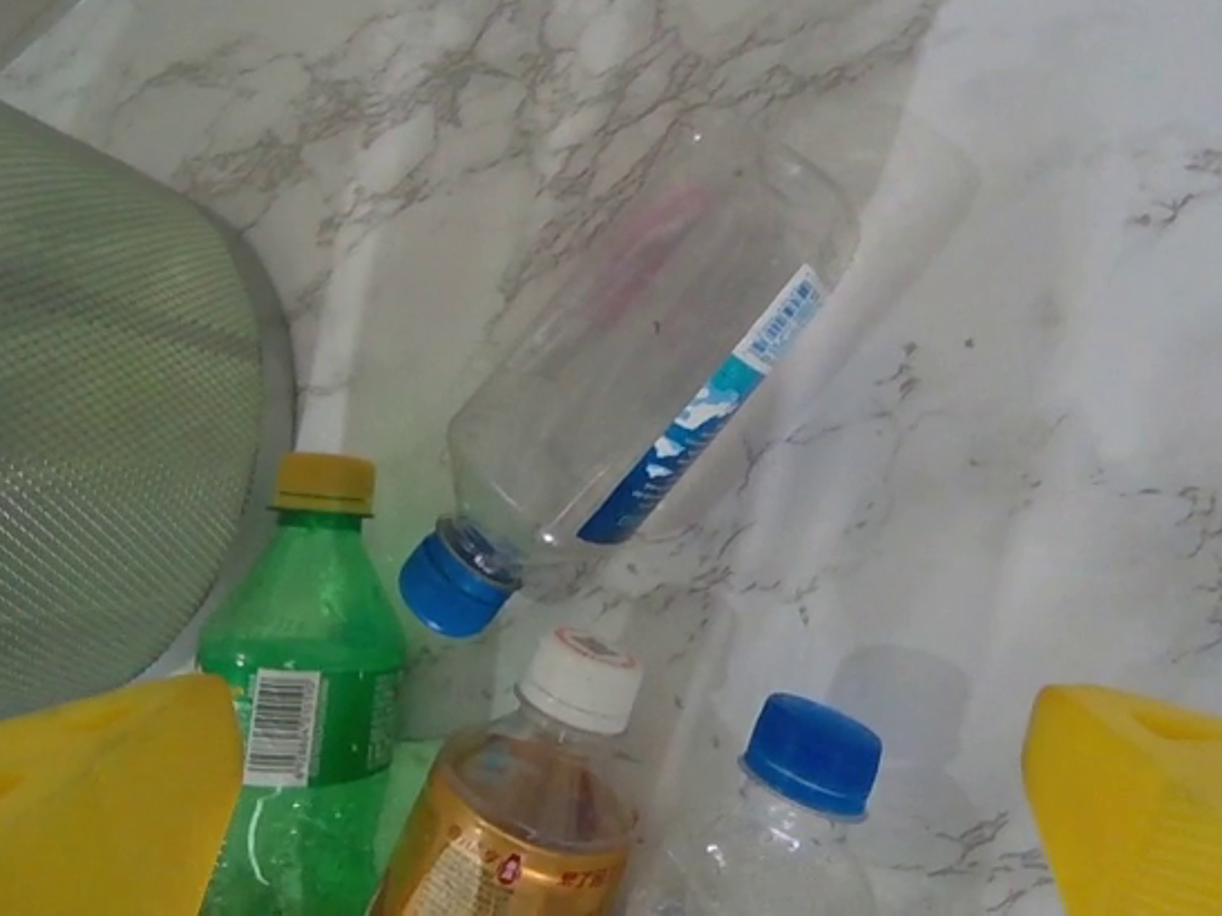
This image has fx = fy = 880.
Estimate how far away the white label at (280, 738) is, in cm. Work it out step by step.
Physical size: about 3.1 cm
Opposite edges: (276, 786), (288, 670)
Apparent size = sqrt((288 - 276)^2 + (786 - 670)^2) = 117 px
Distance from the camera = focal length * physical size / apparent size = 880 * 3.1 / 117 = 23.3 cm
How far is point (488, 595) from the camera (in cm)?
24.8
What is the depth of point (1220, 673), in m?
0.20
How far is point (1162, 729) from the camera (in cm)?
7.9
